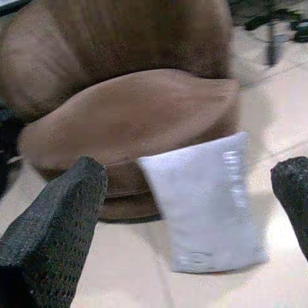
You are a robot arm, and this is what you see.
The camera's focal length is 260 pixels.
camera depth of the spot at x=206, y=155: 65.7 cm
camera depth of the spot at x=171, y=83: 88.7 cm
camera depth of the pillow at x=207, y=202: 65.3 cm
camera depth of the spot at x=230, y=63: 84.8 cm
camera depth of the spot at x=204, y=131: 74.9 cm
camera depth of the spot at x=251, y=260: 71.0 cm
